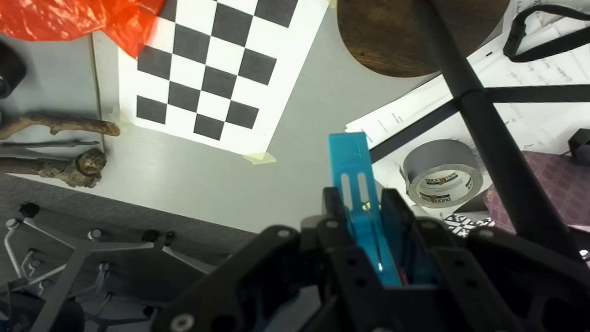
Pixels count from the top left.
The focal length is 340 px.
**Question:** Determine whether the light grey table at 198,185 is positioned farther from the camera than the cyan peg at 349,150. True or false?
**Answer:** True

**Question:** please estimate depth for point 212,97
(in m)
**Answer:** 0.457 metres

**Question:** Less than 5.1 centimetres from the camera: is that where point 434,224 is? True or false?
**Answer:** False

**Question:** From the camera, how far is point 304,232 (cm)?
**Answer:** 13.0 centimetres

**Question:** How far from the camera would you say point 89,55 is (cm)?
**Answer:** 42.1 centimetres

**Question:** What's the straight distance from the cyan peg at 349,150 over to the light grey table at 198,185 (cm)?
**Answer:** 46.8 centimetres

